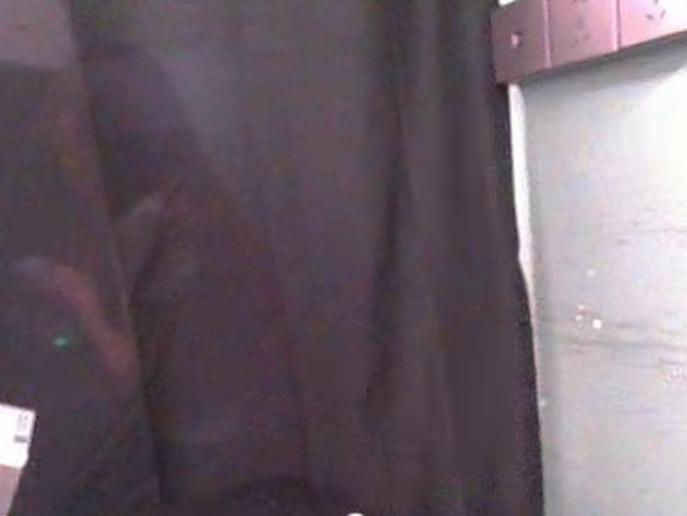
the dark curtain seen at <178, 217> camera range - 34 inches
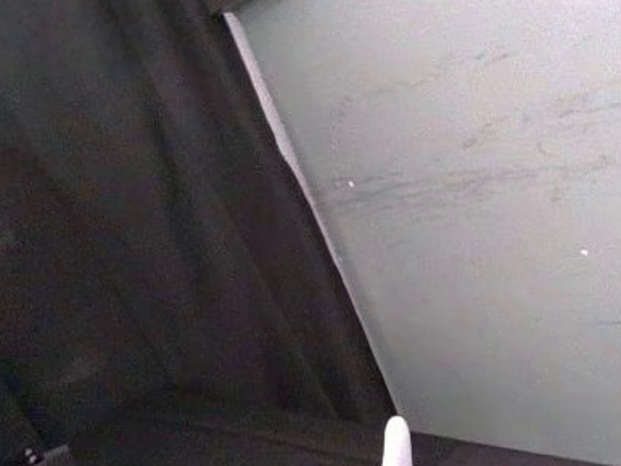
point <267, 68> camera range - 38 inches
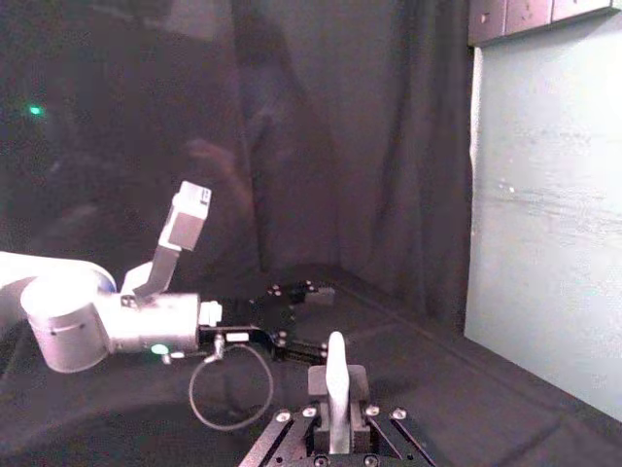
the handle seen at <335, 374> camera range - 6 inches
